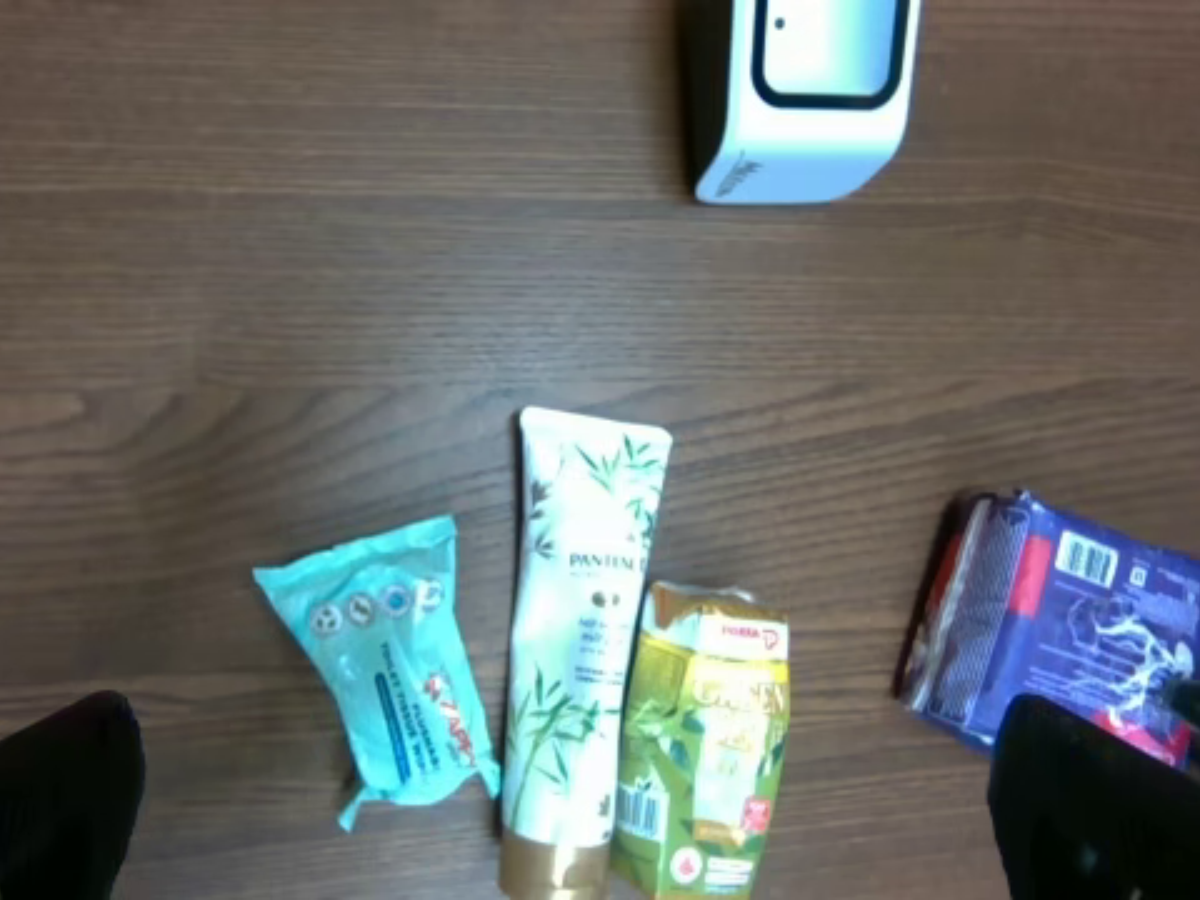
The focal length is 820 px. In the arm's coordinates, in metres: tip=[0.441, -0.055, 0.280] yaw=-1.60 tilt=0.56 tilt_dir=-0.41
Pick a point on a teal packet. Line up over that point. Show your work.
Teal packet: pixel (363, 598)
Where the gripper would land: (412, 564)
Error right in the image ≈ -0.020 m
Error up in the image ≈ -0.014 m
Image right, in the arm's axes = (cos(yaw), sin(yaw)) = (cos(-1.60), sin(-1.60)) = (-0.029, -1.000)
Image up, in the arm's axes = (-sin(yaw), cos(yaw)) = (1.000, -0.029)
Move = error right × image right + error up × image up = -0.020 × (-0.029, -1.000) + (-0.014) × (1.000, -0.029) = (-0.013, 0.020) m
Target = tip + move = (0.441, -0.055) + (-0.013, 0.020) = (0.428, -0.035) m
Length of the move = √((-0.013)² + 0.020²) = 0.024 m
Lined up before the move (within 0.02 m)? 0.024 ≥ 0.02, so no
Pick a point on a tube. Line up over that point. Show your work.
Tube: pixel (591, 458)
Where the gripper would land: (412, 564)
Error right in the image ≈ 0.081 m
Error up in the image ≈ 0.047 m
Image right, in the arm's axes = (cos(yaw), sin(yaw)) = (cos(-1.60), sin(-1.60)) = (-0.029, -1.000)
Image up, in the arm's axes = (-sin(yaw), cos(yaw)) = (1.000, -0.029)
Move = error right × image right + error up × image up = 0.081 × (-0.029, -1.000) + 0.047 × (1.000, -0.029) = (0.045, -0.082) m
Target = tip + move = (0.441, -0.055) + (0.045, -0.082) = (0.486, -0.137) m
Length of the move = √(0.045² + (-0.082)²) = 0.094 m
Lined up before the move (within 0.02 m)? 0.094 ≥ 0.02, so no
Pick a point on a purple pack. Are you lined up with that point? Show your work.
Purple pack: pixel (1076, 611)
Where the gripper would land: (412, 564)
Error right in the image ≈ 0.309 m
Error up in the image ≈ -0.022 m
Image right, in the arm's axes = (cos(yaw), sin(yaw)) = (cos(-1.60), sin(-1.60)) = (-0.029, -1.000)
Image up, in the arm's axes = (-sin(yaw), cos(yaw)) = (1.000, -0.029)
Move = error right × image right + error up × image up = 0.309 × (-0.029, -1.000) + (-0.022) × (1.000, -0.029) = (-0.031, -0.308) m
Target = tip + move = (0.441, -0.055) + (-0.031, -0.308) = (0.410, -0.363) m
Length of the move = √((-0.031)² + (-0.308)²) = 0.310 m
Lined up (within 0.02 m)? 0.310 ≥ 0.02, so no
